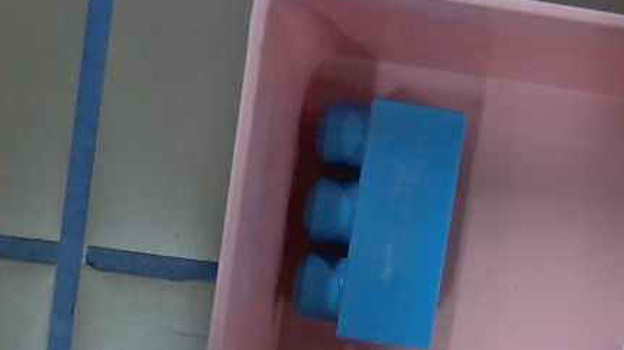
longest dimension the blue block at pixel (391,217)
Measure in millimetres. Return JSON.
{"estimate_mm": 94}

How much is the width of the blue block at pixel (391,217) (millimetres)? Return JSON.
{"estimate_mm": 57}

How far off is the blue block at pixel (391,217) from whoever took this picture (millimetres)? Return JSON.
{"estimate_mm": 262}

